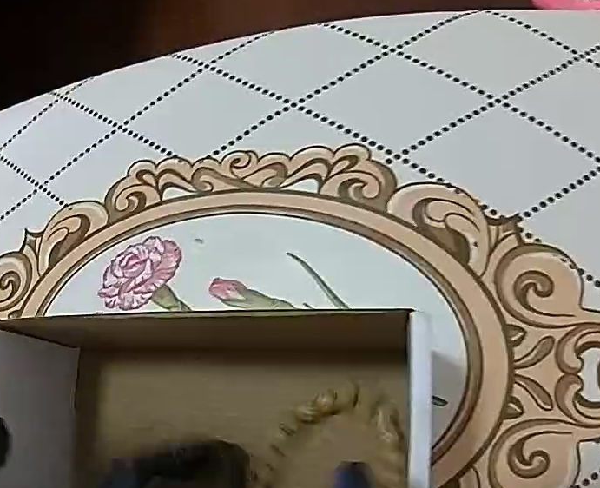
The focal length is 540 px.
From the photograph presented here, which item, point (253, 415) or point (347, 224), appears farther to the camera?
point (347, 224)

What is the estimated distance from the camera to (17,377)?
0.208 metres

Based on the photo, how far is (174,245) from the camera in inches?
10.51

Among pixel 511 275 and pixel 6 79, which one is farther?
pixel 6 79

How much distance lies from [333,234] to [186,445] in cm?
11.7

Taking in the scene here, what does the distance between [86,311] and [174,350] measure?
0.064m

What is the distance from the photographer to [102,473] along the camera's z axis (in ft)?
0.761

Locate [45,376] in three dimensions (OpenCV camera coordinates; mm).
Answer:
(-119, 60, 226)

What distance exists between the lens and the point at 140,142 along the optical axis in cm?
29.5

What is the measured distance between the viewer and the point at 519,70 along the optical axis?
0.256 metres

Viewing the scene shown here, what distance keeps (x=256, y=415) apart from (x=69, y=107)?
9.13 inches

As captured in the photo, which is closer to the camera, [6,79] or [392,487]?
[392,487]

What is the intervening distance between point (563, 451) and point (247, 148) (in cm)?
20.8

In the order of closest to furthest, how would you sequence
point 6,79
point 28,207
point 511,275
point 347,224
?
point 511,275 < point 347,224 < point 28,207 < point 6,79

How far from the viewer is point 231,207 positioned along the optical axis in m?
0.266

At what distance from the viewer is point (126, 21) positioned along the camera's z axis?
97.3cm

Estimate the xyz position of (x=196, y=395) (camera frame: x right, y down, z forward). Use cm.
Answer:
(-4.7, 6.9, 23.6)

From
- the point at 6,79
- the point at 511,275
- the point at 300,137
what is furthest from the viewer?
the point at 6,79

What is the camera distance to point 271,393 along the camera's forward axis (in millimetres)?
228

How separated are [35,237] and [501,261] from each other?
0.255 meters

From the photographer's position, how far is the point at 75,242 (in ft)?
0.929

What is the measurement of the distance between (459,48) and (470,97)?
1.31 inches

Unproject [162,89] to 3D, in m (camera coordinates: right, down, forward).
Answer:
(-0.079, -0.095, 0.305)
